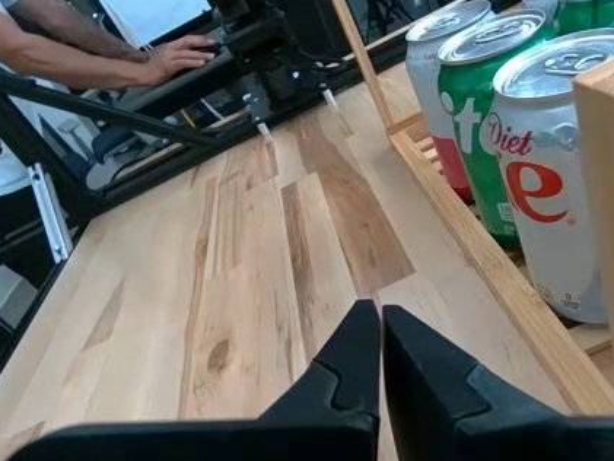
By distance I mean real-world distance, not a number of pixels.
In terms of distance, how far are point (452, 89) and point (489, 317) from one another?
0.412 feet

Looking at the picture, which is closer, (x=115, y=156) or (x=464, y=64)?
(x=464, y=64)

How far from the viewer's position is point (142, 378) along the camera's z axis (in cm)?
36.7

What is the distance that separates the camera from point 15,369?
0.476m

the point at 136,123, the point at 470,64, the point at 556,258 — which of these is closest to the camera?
the point at 556,258

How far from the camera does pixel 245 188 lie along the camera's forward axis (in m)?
0.573

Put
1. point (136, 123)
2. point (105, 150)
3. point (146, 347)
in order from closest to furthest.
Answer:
point (146, 347)
point (136, 123)
point (105, 150)

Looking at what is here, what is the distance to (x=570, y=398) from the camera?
198 millimetres

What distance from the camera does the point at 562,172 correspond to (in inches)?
6.73

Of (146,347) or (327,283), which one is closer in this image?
(327,283)

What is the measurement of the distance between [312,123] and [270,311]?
36.0 centimetres

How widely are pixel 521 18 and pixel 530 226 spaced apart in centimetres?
11.1

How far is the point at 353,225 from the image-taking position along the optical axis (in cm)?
40.0

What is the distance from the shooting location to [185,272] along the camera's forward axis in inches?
18.69

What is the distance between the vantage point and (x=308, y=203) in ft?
1.545

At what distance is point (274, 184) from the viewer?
0.546 meters

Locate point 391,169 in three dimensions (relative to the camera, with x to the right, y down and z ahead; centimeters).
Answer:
(8.1, -5.7, 44.5)

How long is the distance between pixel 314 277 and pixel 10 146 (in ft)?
1.815

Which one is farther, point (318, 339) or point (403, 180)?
point (403, 180)

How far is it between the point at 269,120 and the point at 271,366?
47.8 cm

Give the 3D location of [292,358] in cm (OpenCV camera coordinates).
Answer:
(-0.9, 8.3, 30.8)

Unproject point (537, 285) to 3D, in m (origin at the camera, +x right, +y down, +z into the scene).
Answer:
(0.118, 0.028, 0.233)

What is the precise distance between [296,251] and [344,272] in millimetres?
68
